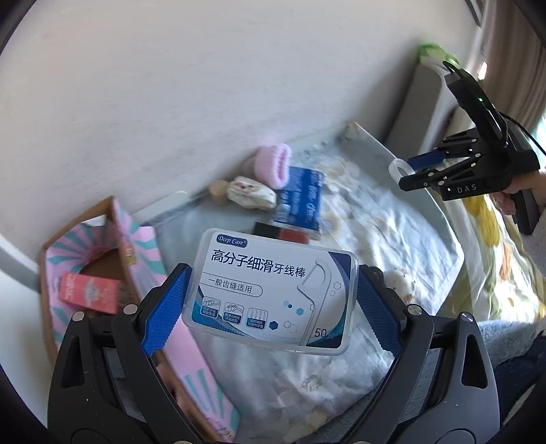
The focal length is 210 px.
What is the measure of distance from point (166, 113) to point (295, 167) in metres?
0.256

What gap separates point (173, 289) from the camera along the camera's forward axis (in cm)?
9.0

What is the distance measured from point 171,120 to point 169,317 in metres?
0.224

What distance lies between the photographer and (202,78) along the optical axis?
0.198m

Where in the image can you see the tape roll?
(399, 170)

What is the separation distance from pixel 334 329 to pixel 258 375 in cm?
20.7

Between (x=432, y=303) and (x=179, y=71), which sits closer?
(x=179, y=71)

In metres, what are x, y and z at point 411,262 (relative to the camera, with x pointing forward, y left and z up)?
(0.328, -0.264, -0.076)

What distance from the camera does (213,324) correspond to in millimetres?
96

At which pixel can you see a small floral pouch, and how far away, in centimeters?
(251, 195), 33.0 centimeters

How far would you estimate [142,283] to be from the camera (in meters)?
0.197

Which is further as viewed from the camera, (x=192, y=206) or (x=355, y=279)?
(x=192, y=206)

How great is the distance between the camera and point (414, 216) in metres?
0.384

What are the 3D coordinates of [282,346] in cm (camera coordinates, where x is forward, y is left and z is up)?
(9.1, -0.5, -6.2)

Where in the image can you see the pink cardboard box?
(143, 260)

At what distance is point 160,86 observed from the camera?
0.173 m

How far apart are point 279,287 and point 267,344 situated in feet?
0.101

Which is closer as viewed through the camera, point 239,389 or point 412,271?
point 239,389

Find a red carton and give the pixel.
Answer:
(90,292)

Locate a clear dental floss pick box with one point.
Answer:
(273, 287)

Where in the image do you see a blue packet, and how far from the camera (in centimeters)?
(302, 202), 35.6 centimeters

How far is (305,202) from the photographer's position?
1.172 feet

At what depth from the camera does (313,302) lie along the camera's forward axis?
10.0cm
